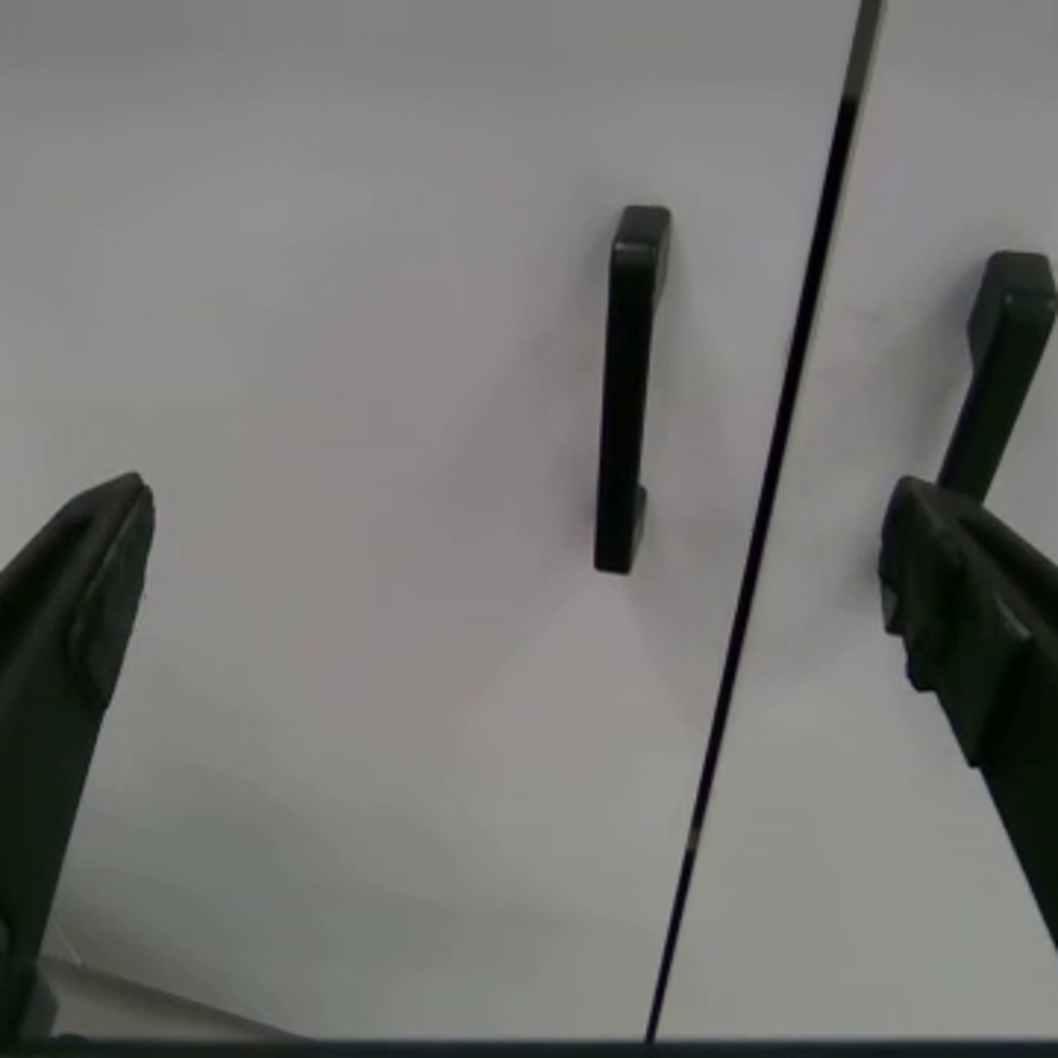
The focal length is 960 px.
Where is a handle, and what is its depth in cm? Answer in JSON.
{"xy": [642, 254], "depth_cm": 21.0}
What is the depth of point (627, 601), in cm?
31.0
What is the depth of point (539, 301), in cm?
25.2
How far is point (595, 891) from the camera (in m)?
0.424
